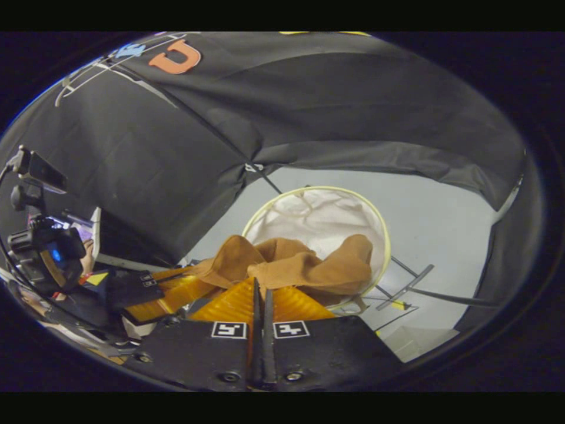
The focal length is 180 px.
Query: How far away from the viewer does the spot at (353, 324) sit in centimeters? Number only.
Result: 6.6
Query: How far off is the spot at (181, 338) from whoever took this picture in centimeters? Number only.
Result: 4.8
Query: What's the distance from my viewpoint to the spot at (205, 337) in centimeters? Number only.
Result: 5.4
